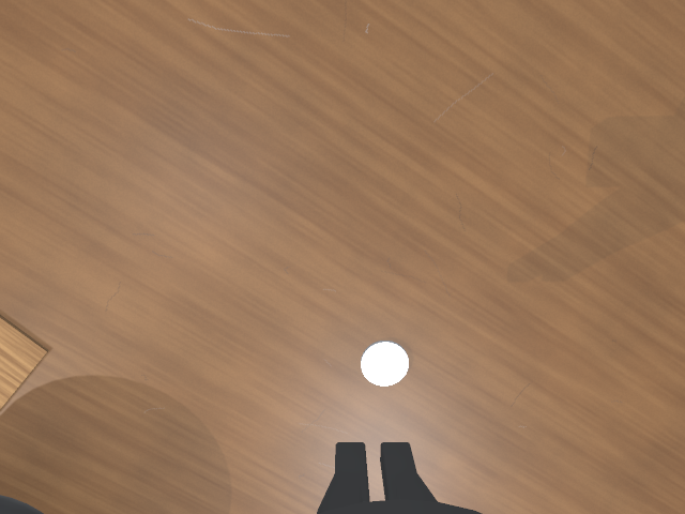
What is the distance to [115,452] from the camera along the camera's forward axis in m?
0.211

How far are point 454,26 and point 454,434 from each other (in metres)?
0.192

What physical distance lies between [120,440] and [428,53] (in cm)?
23.8

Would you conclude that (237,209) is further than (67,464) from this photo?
No

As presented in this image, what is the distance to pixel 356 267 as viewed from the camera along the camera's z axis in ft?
0.630

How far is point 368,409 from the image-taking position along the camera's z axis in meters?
0.208

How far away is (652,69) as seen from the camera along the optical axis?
0.175 metres

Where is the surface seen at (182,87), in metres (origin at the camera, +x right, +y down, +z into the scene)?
(-0.068, -0.072, 0.174)

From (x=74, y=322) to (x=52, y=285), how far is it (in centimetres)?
2.0

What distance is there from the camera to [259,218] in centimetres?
18.7

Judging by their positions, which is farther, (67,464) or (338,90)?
(67,464)

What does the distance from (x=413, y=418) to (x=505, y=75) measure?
167mm

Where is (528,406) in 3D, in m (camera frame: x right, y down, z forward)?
(0.095, 0.076, 0.208)

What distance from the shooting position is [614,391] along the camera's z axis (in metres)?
0.207

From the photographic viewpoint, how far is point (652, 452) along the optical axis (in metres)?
0.215

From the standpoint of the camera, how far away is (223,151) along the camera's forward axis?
180 millimetres

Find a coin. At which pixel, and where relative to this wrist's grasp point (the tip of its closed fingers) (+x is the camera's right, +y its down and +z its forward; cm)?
(384, 363), offset (1.0, -1.7, 5.6)
